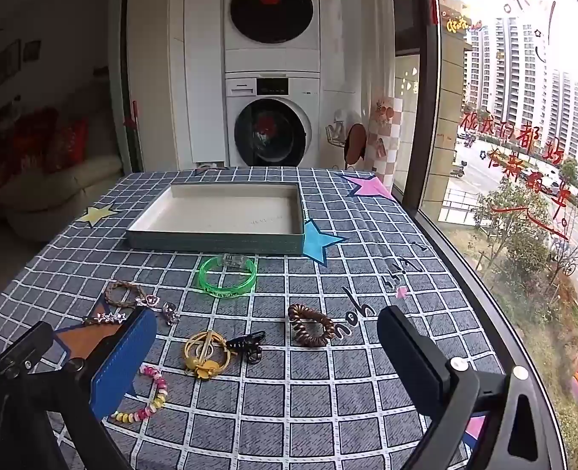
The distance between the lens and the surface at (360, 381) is 0.22 meters.
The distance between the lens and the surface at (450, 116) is 1.06 meters.
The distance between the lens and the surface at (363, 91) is 1.44 meters.
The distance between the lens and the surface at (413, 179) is 1.33 meters.
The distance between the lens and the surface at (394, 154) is 1.21 meters.
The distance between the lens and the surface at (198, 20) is 1.15 meters.
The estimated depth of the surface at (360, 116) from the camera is 1.53 meters.
